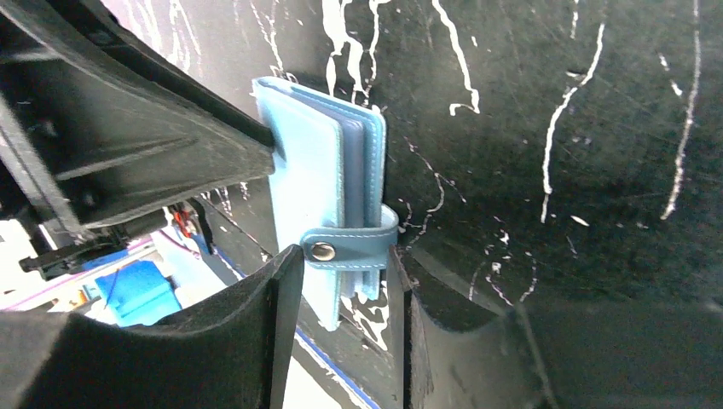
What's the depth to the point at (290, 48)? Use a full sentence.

The estimated depth of the point at (290, 48) from the camera is 6.5 in.

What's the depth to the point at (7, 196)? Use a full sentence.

The estimated depth of the point at (7, 196) from the camera is 5.0 in.

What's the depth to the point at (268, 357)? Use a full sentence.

The estimated depth of the point at (268, 357) from the camera is 3.5 in.

